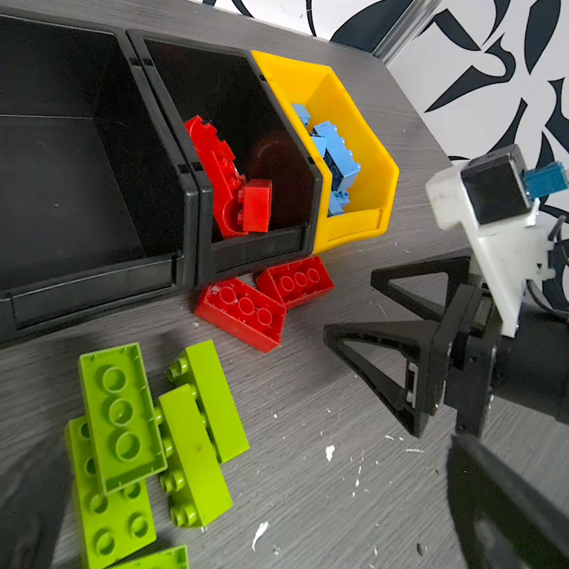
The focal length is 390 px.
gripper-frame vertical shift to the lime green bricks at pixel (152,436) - 0.091 meters down
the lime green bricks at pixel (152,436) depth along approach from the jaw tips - 0.079 meters
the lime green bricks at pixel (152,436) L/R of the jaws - Left
